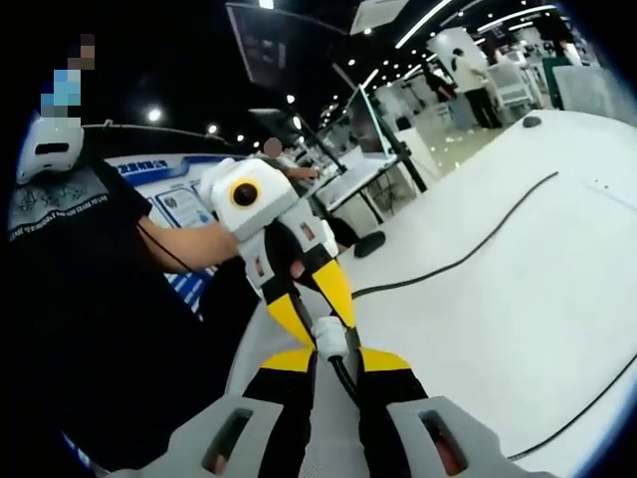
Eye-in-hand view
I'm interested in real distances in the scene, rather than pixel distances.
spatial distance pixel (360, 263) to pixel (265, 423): 20 inches.
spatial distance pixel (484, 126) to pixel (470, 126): 16 inches.
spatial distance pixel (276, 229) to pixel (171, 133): 120 inches.
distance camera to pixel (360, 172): 28 inches.
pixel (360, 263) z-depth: 22 inches.
